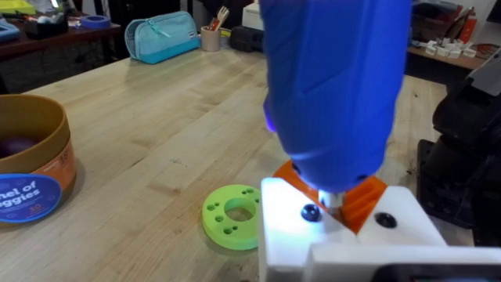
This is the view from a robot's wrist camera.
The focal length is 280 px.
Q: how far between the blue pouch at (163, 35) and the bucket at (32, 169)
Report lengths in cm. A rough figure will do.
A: 55
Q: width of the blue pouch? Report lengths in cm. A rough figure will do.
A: 11
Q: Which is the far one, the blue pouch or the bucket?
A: blue pouch
